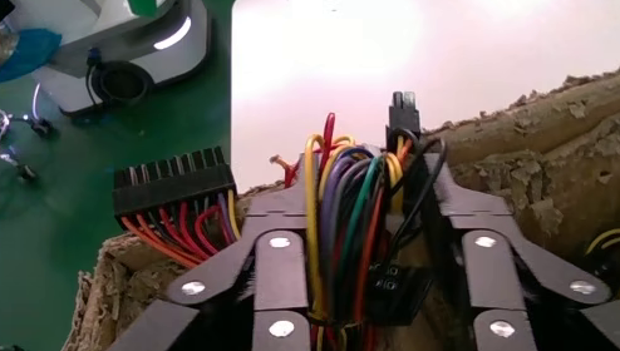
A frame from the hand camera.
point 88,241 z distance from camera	1.790 meters.
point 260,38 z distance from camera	0.781 meters.
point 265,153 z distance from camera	0.635 meters.
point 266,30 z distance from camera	0.785 meters.
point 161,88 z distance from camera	2.160 meters.
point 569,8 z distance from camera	0.611 meters.
